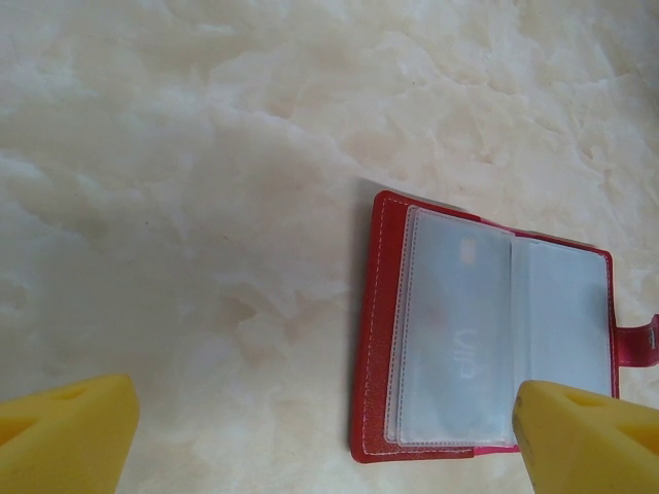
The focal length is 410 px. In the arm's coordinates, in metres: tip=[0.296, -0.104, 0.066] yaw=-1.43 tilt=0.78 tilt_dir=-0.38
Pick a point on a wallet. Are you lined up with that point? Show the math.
Wallet: pixel (479, 306)
Going straight down, the gripper lands at: (256, 375)
Error right in the picture ≈ 0.094 m
Error up in the picture ≈ 0.027 m
Picture right, in the arm's axes = (cos(yaw), sin(yaw)) = (cos(-1.43), sin(-1.43)) = (0.140, -0.990)
Picture up, in the arm's axes = (-sin(yaw), cos(yaw)) = (0.990, 0.140)
Move = error right · picture right + error up · picture up = 0.094 · (0.140, -0.990) + 0.027 · (0.990, 0.140) = (0.040, -0.089) m
Goal = tip + move = (0.296, -0.104) + (0.040, -0.089) = (0.336, -0.193) m
Distance to move = √(0.040² + (-0.089)²) = 0.098 m
Lined up (within 0.02 m)? 0.098 ≥ 0.02, so no
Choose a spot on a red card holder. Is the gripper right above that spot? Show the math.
Red card holder: pixel (632, 345)
Going straight down, the gripper lands at: (256, 375)
Error right in the picture ≈ 0.197 m
Error up in the picture ≈ 0.010 m
Picture right, in the arm's axes = (cos(yaw), sin(yaw)) = (cos(-1.43), sin(-1.43)) = (0.140, -0.990)
Picture up, in the arm's axes = (-sin(yaw), cos(yaw)) = (0.990, 0.140)
Move = error right · picture right + error up · picture up = 0.197 · (0.140, -0.990) + 0.010 · (0.990, 0.140) = (0.037, -0.194) m
Goal = tip + move = (0.296, -0.104) + (0.037, -0.194) = (0.333, -0.298) m
Distance to move = √(0.037² + (-0.194)²) = 0.197 m
Lined up (within 0.02 m)? 0.197 ≥ 0.02, so no
